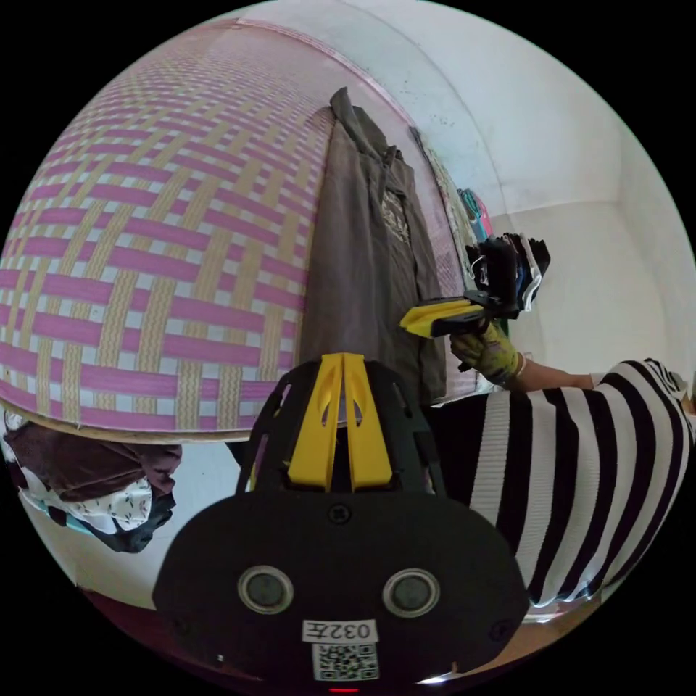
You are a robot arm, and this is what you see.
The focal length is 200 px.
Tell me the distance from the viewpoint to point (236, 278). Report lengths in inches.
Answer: Around 5.1 inches.
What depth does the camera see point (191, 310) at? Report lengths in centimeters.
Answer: Around 10.5 centimeters.
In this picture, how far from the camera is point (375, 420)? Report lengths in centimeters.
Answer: Around 8.1 centimeters.
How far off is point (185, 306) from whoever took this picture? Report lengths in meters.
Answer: Around 0.102 meters.
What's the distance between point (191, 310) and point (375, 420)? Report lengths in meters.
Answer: Around 0.127 meters.
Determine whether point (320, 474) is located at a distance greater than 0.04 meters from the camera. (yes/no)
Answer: Yes.
